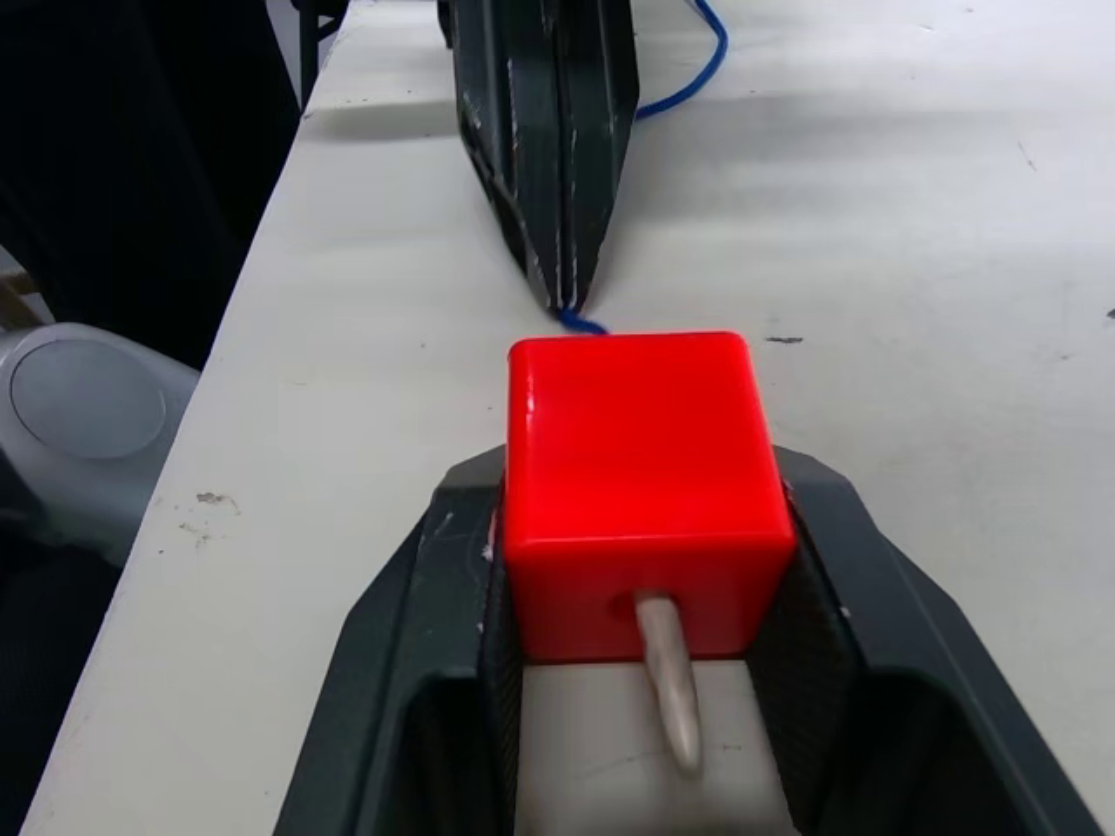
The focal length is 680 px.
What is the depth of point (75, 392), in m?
0.290
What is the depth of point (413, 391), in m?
0.109
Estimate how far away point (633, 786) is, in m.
0.073
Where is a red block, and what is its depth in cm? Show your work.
Position in the image: (645, 486)
Endpoints: (506, 501), (783, 492)
Size in pixels = √((783 - 506)² + (501 - 492)²) = 277 px
Actual size ≈ 2.9 cm
Distance from the camera = focal length × actual size / size in pixels = 680 × 2.9 / 277 = 7.1 cm
